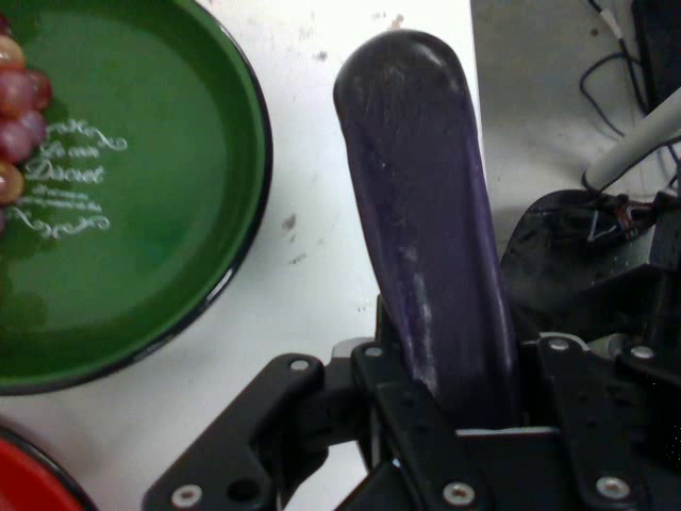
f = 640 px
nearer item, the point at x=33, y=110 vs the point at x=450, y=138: point at x=450, y=138
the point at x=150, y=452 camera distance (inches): 12.0
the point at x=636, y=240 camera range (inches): 29.3
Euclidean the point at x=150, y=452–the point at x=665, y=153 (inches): 36.9
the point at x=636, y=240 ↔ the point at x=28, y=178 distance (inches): 25.6
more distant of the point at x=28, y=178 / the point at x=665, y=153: point at x=665, y=153
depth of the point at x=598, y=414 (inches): 4.5
